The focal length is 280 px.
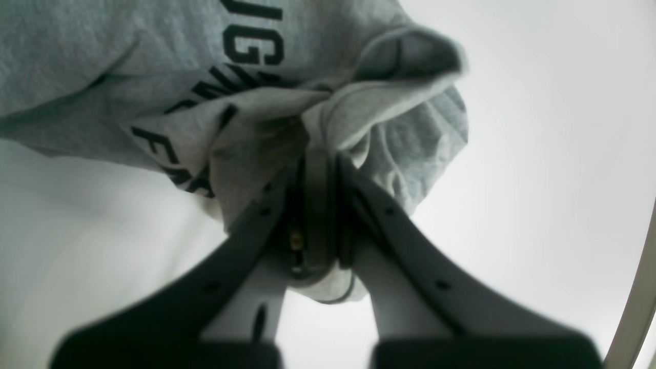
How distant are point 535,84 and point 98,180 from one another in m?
0.393

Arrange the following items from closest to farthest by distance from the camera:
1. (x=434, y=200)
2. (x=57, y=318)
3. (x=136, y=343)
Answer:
(x=136, y=343) < (x=57, y=318) < (x=434, y=200)

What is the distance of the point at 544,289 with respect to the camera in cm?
29.9

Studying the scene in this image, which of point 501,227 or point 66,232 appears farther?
point 501,227

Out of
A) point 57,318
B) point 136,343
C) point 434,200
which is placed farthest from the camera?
point 434,200

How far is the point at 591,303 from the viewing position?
0.321 m

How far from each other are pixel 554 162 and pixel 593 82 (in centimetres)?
10.8

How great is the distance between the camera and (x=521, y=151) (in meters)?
0.284

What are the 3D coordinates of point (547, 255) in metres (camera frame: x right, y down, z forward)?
(0.234, 0.076, 0.298)

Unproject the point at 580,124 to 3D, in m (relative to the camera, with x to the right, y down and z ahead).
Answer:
(0.278, -0.066, 0.306)

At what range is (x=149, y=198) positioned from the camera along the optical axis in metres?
0.196

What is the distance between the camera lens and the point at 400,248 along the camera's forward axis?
0.226 ft

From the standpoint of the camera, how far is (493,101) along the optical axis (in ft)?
0.895

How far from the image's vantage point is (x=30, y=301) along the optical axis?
0.177 meters

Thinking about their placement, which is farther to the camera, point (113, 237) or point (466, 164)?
point (466, 164)

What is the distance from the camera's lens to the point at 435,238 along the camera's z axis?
0.855 ft

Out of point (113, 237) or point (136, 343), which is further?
point (113, 237)

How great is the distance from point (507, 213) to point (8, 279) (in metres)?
0.398

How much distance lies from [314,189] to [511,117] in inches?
10.71

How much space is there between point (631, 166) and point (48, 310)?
57.9 cm

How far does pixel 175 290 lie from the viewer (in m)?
0.056

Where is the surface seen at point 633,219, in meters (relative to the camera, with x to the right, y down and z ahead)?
(0.372, 0.042, 0.337)

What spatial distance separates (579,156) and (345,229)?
1.131 ft
